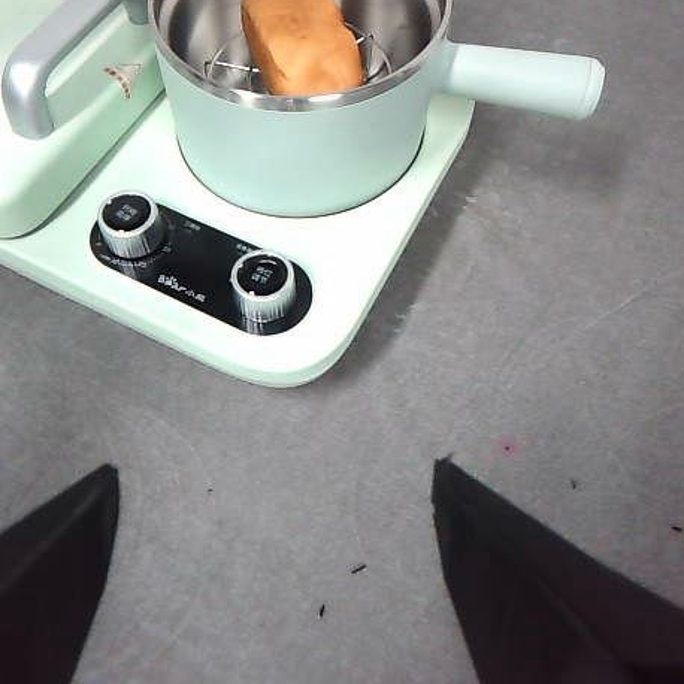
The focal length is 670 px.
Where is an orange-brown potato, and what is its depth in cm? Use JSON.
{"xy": [300, 35], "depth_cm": 34.6}
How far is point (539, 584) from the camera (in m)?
0.081
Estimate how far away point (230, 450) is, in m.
0.377
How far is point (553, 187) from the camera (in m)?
0.461
